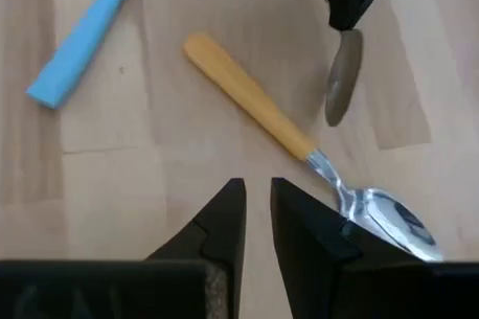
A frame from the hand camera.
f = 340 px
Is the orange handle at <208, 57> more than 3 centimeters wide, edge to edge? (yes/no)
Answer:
no
